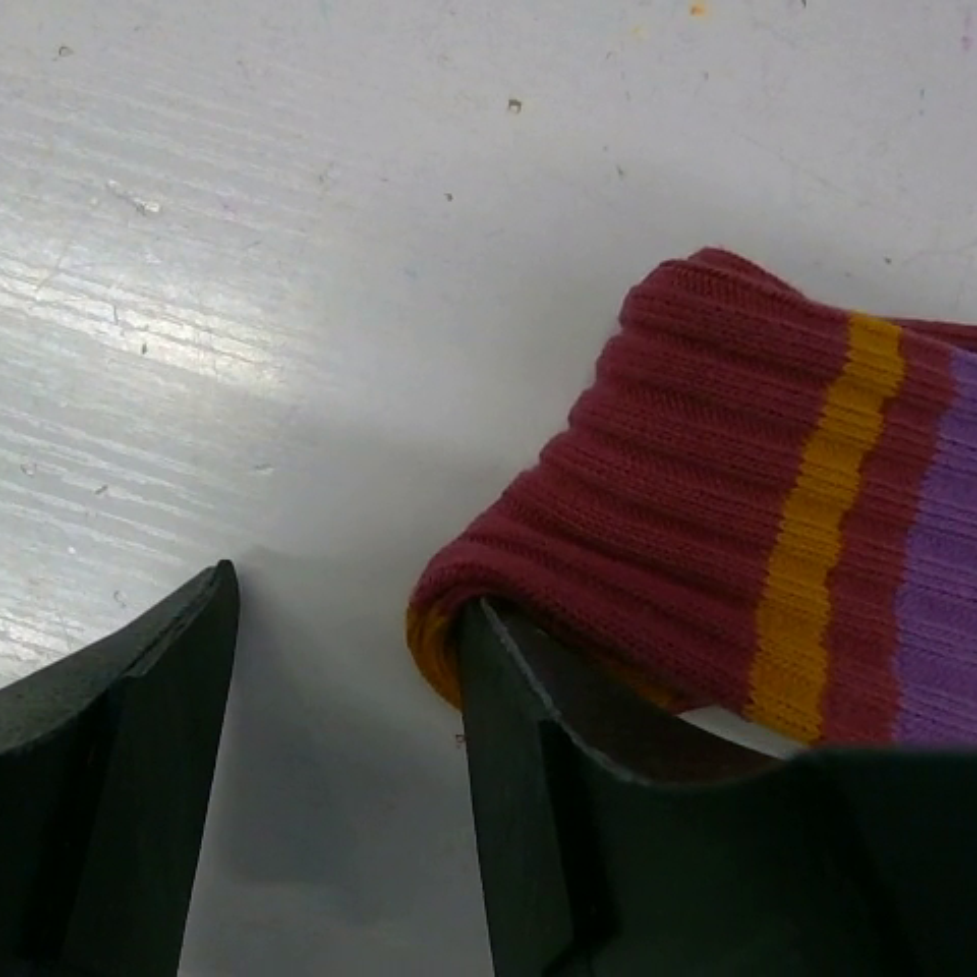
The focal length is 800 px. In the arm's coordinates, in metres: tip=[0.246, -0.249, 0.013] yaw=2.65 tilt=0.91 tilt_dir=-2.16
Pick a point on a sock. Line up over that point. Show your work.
Sock: at (774, 518)
Going straight down, the gripper lands at: (341, 585)
Gap right in the image ≈ 0.074 m
Gap up in the image ≈ 0.015 m
Image right, in the arm's axes = (cos(yaw), sin(yaw)) = (cos(2.65), sin(2.65)) = (-0.882, 0.472)
Image up, in the arm's axes = (-sin(yaw), cos(yaw)) = (-0.472, -0.882)
Move = gap right · image right + gap up · image up = 0.074 · (-0.882, 0.472) + 0.015 · (-0.472, -0.882) = (-0.072, 0.022) m
New position = tip + move = (0.246, -0.249) + (-0.072, 0.022) = (0.174, -0.227) m
Length of the move = √((-0.072)² + 0.022²) = 0.075 m
Lined up before the move (within 0.02 m)? 0.075 ≥ 0.02, so no
